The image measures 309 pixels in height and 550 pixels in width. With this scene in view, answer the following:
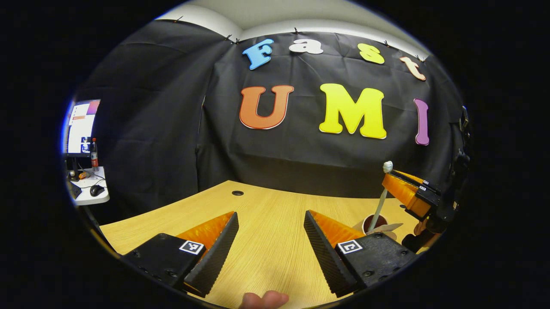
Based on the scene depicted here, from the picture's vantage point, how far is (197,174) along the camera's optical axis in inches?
26.26

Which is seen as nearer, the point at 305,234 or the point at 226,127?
the point at 305,234

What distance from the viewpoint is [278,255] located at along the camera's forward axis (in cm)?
20.7

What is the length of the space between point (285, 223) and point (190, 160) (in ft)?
1.907

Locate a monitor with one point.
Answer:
[82,126]

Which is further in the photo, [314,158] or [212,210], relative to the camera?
[314,158]

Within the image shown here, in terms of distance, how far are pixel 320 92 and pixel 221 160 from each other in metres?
0.646

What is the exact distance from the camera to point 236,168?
0.682m

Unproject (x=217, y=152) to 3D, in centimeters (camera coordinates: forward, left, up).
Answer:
(69.8, 30.4, 2.9)

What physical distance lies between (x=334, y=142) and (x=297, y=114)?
22.3 centimetres

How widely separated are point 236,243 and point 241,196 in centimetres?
26.0

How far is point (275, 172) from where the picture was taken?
2.100 feet

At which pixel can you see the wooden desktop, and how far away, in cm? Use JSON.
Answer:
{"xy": [266, 214], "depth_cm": 37.6}

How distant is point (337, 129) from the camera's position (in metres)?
0.567

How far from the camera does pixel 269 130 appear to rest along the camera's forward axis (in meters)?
0.640

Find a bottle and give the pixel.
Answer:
(94, 154)

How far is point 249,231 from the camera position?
0.284 meters

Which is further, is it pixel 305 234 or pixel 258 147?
pixel 258 147

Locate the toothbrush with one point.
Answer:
(377, 215)

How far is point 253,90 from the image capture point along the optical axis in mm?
660

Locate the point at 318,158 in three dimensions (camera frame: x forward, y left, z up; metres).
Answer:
(0.592, -0.198, -0.005)
